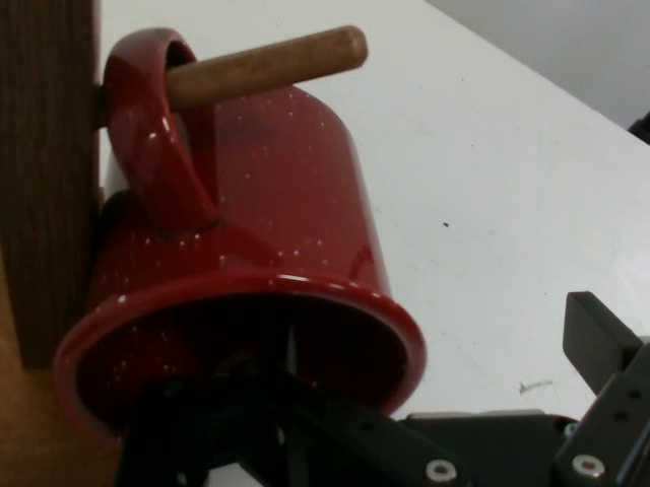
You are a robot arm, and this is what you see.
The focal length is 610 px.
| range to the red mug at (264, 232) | 0.15 m |
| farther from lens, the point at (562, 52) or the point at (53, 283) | the point at (562, 52) |
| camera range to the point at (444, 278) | 0.33 m |
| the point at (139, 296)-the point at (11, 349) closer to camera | the point at (139, 296) |
